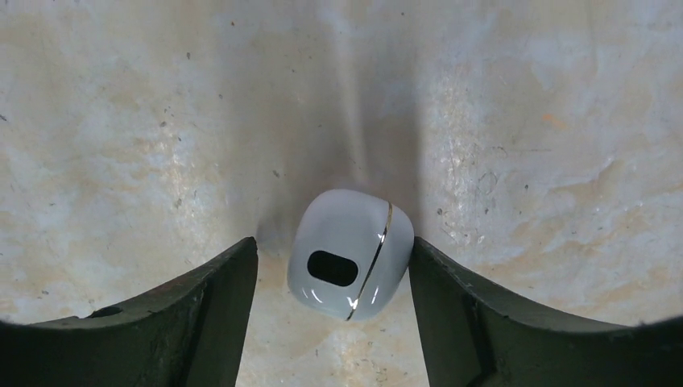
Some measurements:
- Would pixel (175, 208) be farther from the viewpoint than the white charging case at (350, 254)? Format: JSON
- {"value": true}
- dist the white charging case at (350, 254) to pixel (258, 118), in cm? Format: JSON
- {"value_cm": 6.3}
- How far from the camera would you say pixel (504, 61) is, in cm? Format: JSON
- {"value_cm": 12.5}
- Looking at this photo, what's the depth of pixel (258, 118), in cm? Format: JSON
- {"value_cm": 13.5}
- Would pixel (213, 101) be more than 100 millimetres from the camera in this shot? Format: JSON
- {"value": true}
